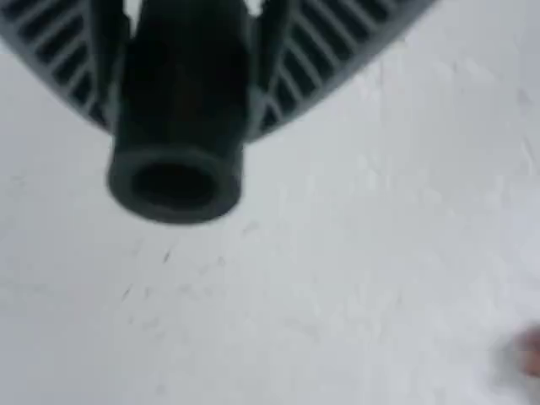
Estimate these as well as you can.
> Find the depth of pixel <27, 265>. In centimeters, please. Just the number.
22.8
> what is distance between pixel <27, 265> and pixel <140, 300>
In centimeters, please. Just the number.
7.0
> Camera distance of pixel <140, 300> in centimeters? Just the number.
23.0
